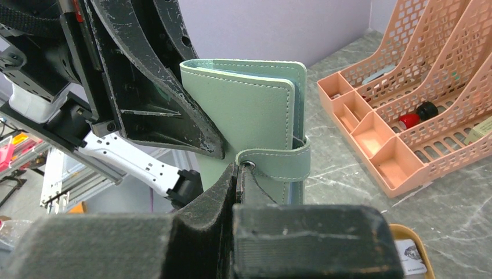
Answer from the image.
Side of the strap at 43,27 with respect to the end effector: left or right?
Left, judging by the image.

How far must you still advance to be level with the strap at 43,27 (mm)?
Around 97 mm forward.

